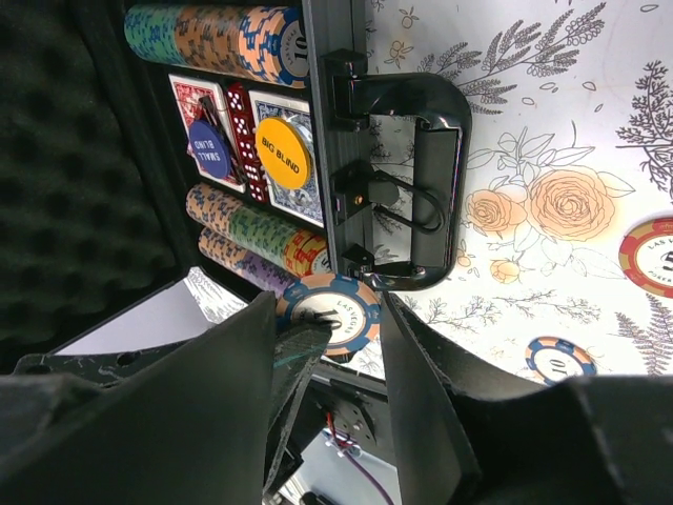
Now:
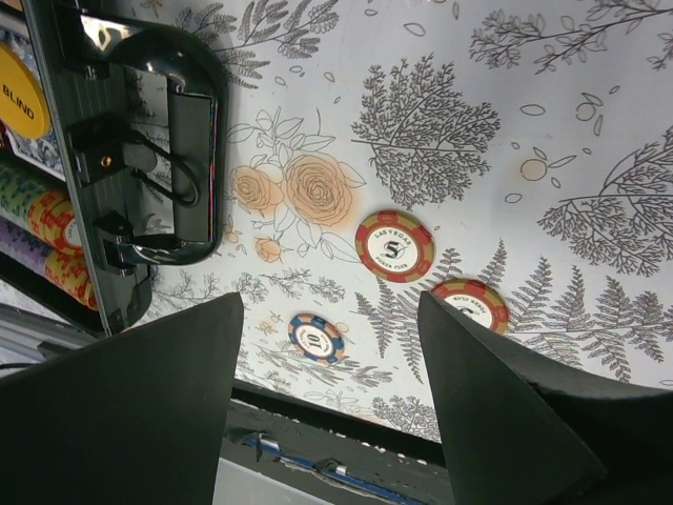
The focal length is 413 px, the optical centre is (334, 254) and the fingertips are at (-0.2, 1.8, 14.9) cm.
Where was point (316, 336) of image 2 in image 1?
[562, 361]
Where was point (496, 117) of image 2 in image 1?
out of view
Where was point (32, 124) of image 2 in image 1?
[295, 177]
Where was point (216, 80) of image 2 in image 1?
[463, 112]
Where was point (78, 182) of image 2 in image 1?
[335, 220]
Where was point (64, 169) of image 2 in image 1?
[325, 211]
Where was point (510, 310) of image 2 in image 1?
out of view
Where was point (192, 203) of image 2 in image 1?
[436, 230]
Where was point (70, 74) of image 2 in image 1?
[336, 130]
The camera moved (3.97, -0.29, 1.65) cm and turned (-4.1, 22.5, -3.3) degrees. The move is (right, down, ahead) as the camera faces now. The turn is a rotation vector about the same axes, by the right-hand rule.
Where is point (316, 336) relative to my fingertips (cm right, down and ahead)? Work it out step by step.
In image 1: (562, 361)
Lens distortion: small
Corrected for the turn = (562, 361) rotated by (4.1, -22.5, 3.3) degrees = (374, 326)
Parallax in x = 374 - 316 = 58 px
Pixels from centre = 374 - 334 = 40 px
Depth = (focal length * move right - pixels from centre * move ahead) / parallax = (413 * 3.97 - 40 * 1.65) / 58 = (1639.61 - 66) / 58 = 1573.61 / 58 = 27.1 cm
Right of the camera = (x - centre x) * depth / focal length = (316 - 334) * 27.1 / 413 = -1.2 cm
Down from the camera = (y - centre y) * depth / focal length = (336 - 254) * 27.1 / 413 = 5.4 cm
Offset = (right, down, depth) - fingertips = (-1.2, 5.4, 27.1) - (-0.2, 1.8, 14.9) = (-1.0, 3.6, 12.2) cm
Would closing now pinch that exact spot? no
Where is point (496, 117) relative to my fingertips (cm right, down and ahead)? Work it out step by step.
In image 1: out of view, so can't triangulate
Depth by eye ~ 15.2 cm
Right of the camera = (x - centre x) * depth / focal length = (496 - 334) * 15.2 / 413 = 6.0 cm
Down from the camera = (y - centre y) * depth / focal length = (117 - 254) * 15.2 / 413 = -5.0 cm
Offset = (right, down, depth) - fingertips = (6.0, -5.0, 15.2) - (-0.2, 1.8, 14.9) = (6.2, -6.8, 0.3) cm
Would closing now pinch that exact spot? no
